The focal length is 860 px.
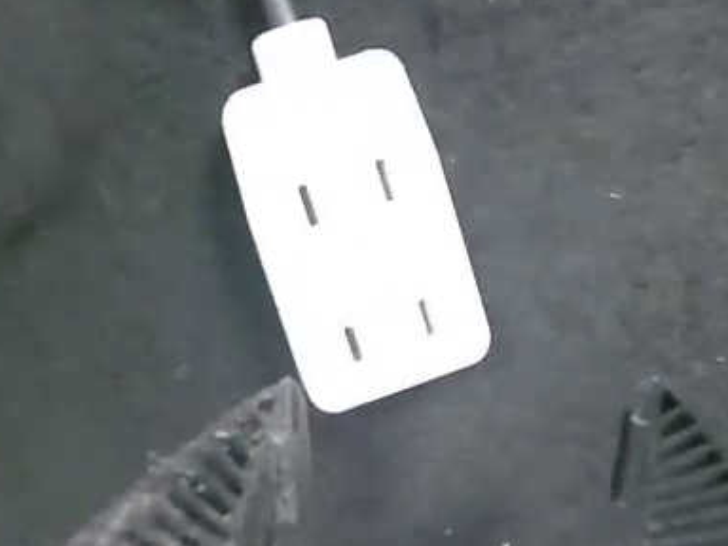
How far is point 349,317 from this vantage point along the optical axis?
13.4 centimetres

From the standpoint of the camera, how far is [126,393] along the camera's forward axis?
14.5cm

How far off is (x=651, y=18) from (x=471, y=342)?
6.4 cm

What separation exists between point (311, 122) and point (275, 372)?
0.043 meters

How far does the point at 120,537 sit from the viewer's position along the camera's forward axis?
0.095m

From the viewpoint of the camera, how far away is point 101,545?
9.4 cm

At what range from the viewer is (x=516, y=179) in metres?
0.148

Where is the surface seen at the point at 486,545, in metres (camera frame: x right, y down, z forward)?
(0.022, 0.050, 0.156)

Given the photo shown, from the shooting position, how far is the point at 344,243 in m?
0.134

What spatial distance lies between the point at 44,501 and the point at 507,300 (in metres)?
0.086

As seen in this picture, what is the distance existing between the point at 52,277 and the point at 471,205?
2.77 inches

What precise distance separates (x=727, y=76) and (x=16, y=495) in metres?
0.141

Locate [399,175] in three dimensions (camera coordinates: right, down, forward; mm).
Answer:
(5, -15, 134)

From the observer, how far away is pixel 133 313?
0.143 m

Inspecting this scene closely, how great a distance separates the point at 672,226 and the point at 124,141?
0.312ft

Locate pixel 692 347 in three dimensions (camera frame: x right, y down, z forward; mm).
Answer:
(60, 14, 156)

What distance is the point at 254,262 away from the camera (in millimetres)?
145

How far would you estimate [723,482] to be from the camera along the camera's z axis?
0.102 m
